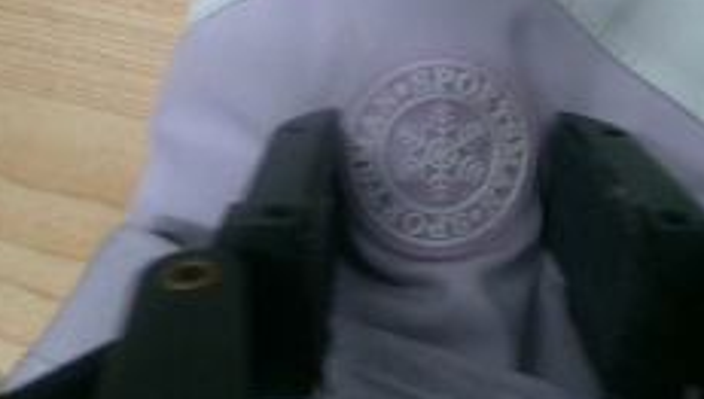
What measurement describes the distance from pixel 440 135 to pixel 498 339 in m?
0.027

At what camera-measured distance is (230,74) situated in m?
0.099

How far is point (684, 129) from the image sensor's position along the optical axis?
3.48 inches

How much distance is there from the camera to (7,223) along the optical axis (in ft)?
0.466

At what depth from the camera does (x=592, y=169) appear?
7.6 centimetres

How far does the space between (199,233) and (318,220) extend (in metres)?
0.035

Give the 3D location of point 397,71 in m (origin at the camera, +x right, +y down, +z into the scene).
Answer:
(0.006, -0.017, 0.087)

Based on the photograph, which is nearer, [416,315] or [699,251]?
[699,251]

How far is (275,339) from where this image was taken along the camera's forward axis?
0.233 ft

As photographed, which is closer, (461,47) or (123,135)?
(461,47)

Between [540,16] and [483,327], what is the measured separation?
0.042 m

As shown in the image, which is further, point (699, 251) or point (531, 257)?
point (531, 257)

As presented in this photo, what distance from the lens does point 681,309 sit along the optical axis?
67mm

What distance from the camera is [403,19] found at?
88mm

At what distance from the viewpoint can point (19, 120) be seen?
0.149 metres

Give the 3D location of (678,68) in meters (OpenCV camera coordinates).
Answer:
(0.044, -0.018, 0.087)
